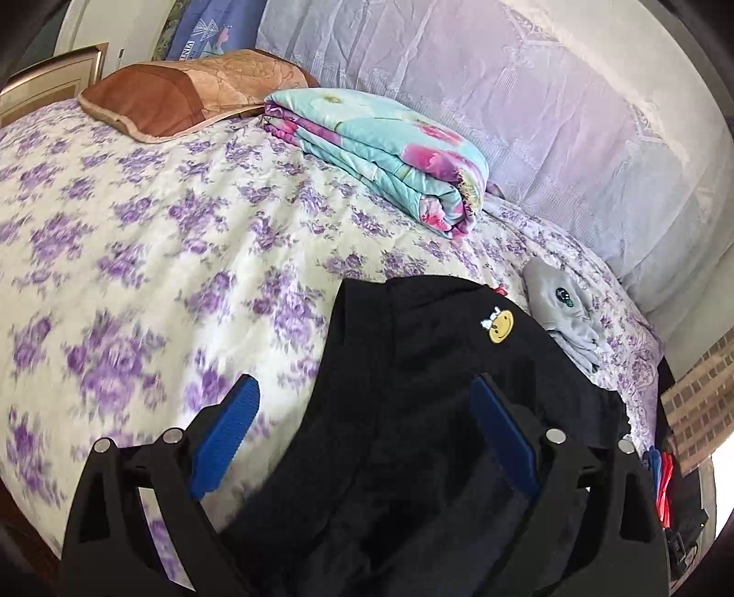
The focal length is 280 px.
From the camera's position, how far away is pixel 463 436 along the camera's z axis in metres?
0.181

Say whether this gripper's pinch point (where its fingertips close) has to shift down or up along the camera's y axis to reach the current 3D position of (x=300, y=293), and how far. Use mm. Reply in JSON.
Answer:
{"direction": "up", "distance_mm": 42}

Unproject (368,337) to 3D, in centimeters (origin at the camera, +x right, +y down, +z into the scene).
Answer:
(0.3, 2.8, 22.5)

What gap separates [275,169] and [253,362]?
0.959 ft

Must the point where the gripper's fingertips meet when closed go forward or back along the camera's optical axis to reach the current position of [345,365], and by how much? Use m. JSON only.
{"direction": "forward", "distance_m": 0.072}

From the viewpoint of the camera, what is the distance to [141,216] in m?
0.197

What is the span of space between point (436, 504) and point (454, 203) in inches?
15.91

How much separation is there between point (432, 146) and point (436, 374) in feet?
1.346

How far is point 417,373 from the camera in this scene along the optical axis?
211 mm

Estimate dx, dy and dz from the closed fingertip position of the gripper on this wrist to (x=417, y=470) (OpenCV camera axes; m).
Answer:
(0.033, 0.069, 0.019)

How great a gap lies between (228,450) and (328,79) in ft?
3.090

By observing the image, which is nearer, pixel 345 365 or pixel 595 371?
pixel 345 365

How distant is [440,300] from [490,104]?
0.676 m

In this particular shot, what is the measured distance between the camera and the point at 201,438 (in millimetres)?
67

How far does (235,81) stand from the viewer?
38.3 cm

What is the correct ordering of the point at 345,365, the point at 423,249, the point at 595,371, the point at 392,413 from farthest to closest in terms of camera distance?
the point at 595,371, the point at 423,249, the point at 345,365, the point at 392,413

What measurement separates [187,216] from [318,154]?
29.2cm

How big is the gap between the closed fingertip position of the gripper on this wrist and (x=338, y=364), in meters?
0.076

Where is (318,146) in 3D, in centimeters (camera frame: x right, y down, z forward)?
(-7.9, -26.8, 42.9)

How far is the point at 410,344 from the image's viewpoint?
0.231 metres

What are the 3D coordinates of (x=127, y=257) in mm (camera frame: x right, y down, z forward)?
(-189, -35, 164)

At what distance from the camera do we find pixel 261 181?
313 millimetres

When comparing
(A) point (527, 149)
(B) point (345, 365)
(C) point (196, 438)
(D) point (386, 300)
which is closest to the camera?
(C) point (196, 438)

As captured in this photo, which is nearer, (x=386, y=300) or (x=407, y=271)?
(x=386, y=300)

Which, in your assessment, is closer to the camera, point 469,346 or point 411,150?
point 469,346

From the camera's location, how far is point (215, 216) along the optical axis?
0.240 m

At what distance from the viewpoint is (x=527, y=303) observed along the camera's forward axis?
0.489 metres
